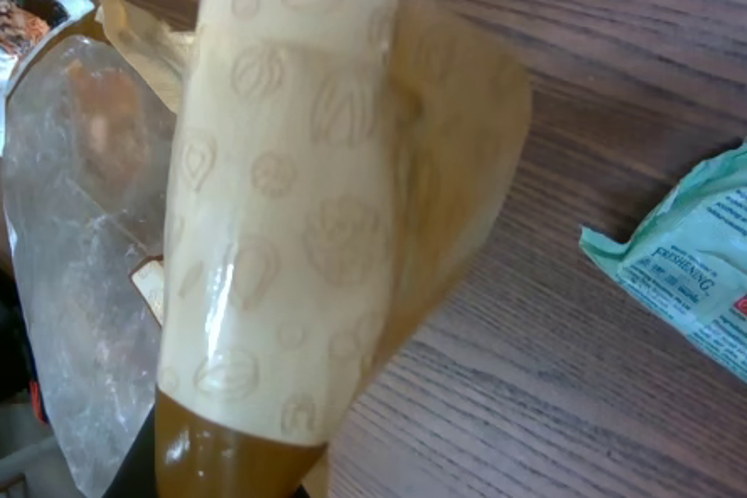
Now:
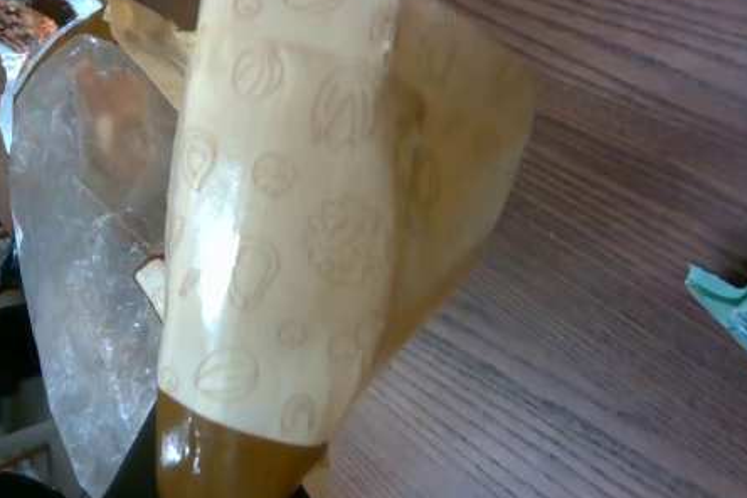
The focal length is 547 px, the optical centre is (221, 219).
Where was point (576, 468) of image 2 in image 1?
[508, 431]
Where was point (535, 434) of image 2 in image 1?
[469, 404]
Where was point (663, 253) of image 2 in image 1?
[559, 217]
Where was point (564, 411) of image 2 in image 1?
[492, 378]
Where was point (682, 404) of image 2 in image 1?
[591, 358]
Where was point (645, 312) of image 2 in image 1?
[551, 275]
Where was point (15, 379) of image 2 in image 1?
out of view
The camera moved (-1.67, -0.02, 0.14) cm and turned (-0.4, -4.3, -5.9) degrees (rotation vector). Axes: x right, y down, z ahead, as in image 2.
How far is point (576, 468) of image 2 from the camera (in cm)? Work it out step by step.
Match in image 1: (508, 431)
Lens distortion: small
Corrected for the turn = (508, 431) rotated by (0.4, 4.3, 5.9) degrees = (537, 467)
Parallax in x = 537 − 576 = -39 px
Pixels from centre = 537 − 221 = 316 px
Depth = (focal length × move right − pixels from centre × move ahead) ÷ parallax = (547 × (-1.67) − 316 × 0.14) ÷ (-39) = (-913.49 − 44.24) ÷ (-39) = -957.73 ÷ (-39) = 24.6 cm
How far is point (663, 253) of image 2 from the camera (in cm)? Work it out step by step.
Match in image 1: (559, 217)
Lens distortion: small
Corrected for the turn = (559, 217) rotated by (0.4, 4.3, 5.9) degrees = (617, 252)
Parallax in x = 617 − 663 = -46 px
Pixels from centre = 617 − 221 = 396 px
Depth = (focal length × move right − pixels from centre × move ahead) ÷ parallax = (547 × (-1.67) − 396 × 0.14) ÷ (-46) = (-913.49 − 55.44) ÷ (-46) = -968.93 ÷ (-46) = 21.1 cm
